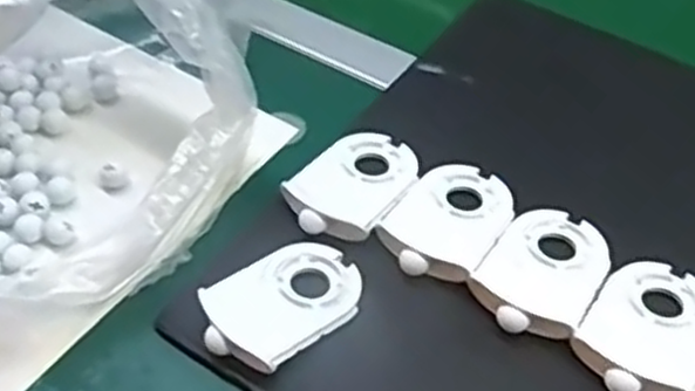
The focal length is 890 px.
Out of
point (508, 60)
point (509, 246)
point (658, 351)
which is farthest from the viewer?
point (508, 60)

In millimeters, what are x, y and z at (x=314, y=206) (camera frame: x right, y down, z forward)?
(-19, 6, 500)

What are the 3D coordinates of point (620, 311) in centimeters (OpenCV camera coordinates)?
(14.0, 6.0, 46.0)

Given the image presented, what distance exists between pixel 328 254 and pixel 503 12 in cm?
23.6

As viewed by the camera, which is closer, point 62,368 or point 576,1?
point 62,368

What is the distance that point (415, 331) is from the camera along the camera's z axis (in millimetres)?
467

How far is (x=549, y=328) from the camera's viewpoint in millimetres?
452

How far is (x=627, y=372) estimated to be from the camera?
429mm

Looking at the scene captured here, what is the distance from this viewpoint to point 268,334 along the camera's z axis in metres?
0.443

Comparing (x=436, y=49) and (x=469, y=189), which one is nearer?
(x=469, y=189)

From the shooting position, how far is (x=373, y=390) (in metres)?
0.457

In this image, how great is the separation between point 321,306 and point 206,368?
0.219 feet

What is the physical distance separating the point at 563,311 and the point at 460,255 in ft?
0.197

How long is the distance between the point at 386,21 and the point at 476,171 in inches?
12.34

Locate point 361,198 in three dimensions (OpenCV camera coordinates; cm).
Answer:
(0.8, 0.2, 51.0)

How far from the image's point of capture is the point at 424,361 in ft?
1.515

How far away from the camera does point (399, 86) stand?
60.1 cm

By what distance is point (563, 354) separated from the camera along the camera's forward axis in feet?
1.479

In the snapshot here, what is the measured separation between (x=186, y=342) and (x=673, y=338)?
0.244 m

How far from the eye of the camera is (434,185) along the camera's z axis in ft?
1.700

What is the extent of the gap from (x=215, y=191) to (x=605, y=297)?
0.709ft

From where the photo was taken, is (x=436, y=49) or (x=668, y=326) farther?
(x=436, y=49)

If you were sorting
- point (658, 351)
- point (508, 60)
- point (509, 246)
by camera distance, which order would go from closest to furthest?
1. point (658, 351)
2. point (509, 246)
3. point (508, 60)
